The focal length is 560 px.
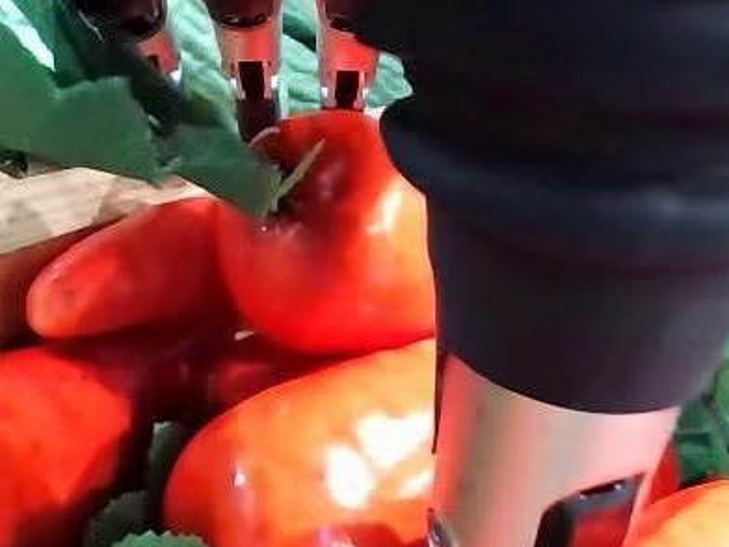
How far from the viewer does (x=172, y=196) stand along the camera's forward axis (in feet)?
0.507

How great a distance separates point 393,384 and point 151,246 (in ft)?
0.230

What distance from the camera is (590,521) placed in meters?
0.075

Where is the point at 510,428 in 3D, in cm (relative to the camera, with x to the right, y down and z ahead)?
(1.8, 2.0, 7.2)

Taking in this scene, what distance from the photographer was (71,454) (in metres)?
0.118

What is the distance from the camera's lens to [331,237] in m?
0.124

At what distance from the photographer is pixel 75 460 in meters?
0.119

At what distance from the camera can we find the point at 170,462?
0.126 meters

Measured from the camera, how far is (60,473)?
0.115 m

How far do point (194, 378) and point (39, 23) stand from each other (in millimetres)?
90

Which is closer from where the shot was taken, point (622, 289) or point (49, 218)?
point (622, 289)

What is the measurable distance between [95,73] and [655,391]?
4.92 inches

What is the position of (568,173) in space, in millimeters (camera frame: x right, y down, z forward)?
(20, -10, 59)

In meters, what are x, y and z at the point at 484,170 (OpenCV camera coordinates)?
(0.013, -0.011, 0.062)

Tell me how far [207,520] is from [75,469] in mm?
37

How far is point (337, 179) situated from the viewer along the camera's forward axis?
4.95 inches

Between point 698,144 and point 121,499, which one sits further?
point 121,499

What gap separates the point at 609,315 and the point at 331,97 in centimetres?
9.9

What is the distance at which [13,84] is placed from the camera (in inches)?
4.37

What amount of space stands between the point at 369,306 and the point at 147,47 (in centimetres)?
7.6

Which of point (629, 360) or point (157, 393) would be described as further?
point (157, 393)
